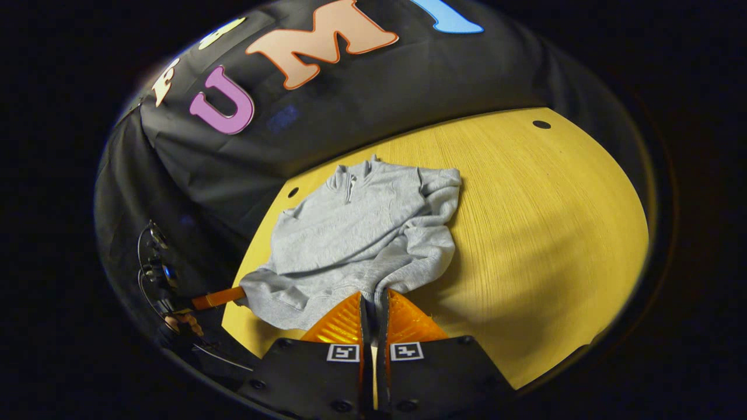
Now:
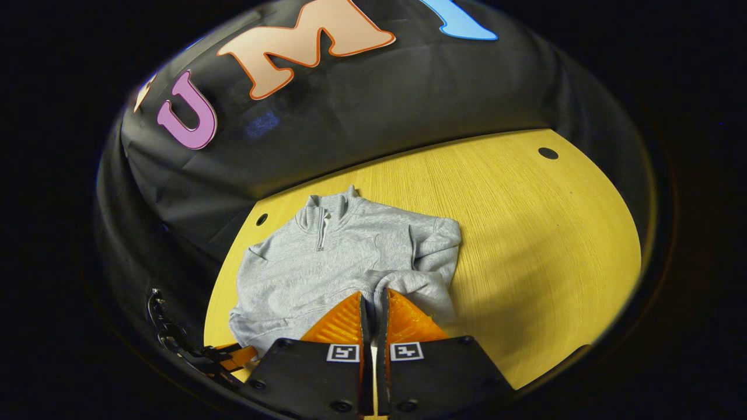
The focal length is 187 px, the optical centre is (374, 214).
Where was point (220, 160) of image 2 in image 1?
[256, 142]
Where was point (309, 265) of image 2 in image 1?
[337, 215]
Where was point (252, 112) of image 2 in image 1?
[285, 100]
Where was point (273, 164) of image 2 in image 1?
[304, 143]
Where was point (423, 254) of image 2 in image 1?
[431, 191]
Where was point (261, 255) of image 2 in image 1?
[294, 216]
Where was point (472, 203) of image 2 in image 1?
[471, 161]
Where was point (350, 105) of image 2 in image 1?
[368, 92]
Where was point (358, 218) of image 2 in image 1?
[380, 175]
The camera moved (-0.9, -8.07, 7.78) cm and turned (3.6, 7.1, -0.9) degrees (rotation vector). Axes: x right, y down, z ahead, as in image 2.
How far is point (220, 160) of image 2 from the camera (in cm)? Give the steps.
Match in image 1: (256, 142)
Lens distortion: too large to triangulate
Depth by eye ≈ 42.5 cm
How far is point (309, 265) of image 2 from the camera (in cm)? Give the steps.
Match in image 1: (337, 215)
Lens distortion: too large to triangulate
Depth by eye ≈ 29.5 cm
